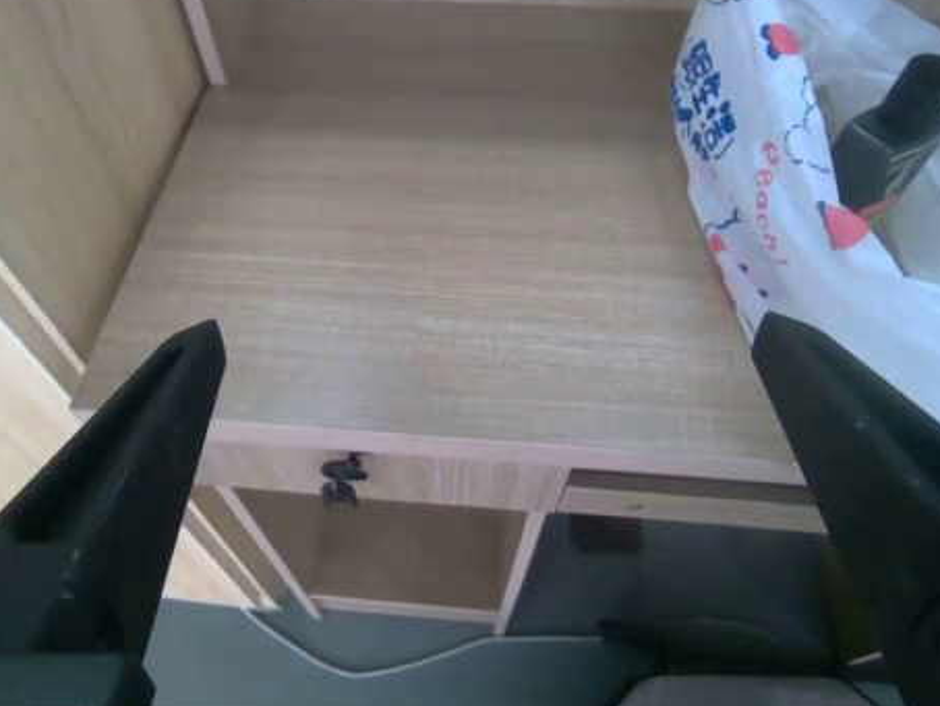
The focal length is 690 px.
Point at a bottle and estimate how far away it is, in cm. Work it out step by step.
Position in the image: (885, 148)
Opposite edges: (871, 110), (928, 155)
Apparent size = sqrt((928 - 871)^2 + (155 - 110)^2) = 73 px
Actual size: about 4.1 cm
Distance = focal length * actual size / apparent size = 690 * 4.1 / 73 = 38.8 cm
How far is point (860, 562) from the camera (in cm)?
10.0
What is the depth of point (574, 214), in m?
0.458
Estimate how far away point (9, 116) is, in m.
0.343
